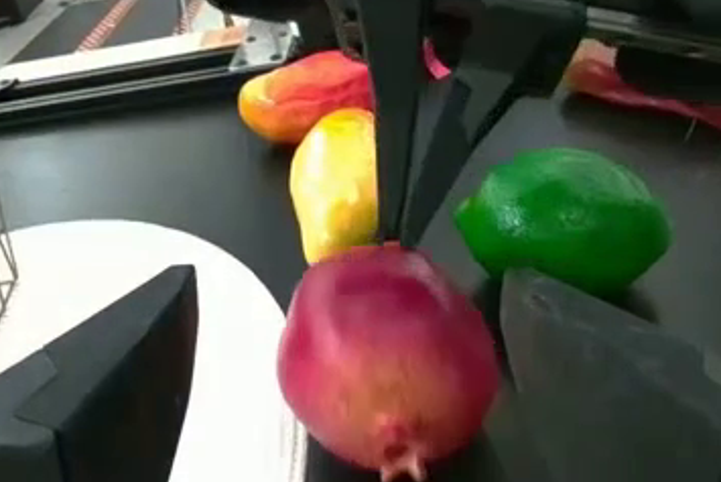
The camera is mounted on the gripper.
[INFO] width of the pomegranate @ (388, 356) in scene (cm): 7
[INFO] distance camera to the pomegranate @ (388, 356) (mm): 198
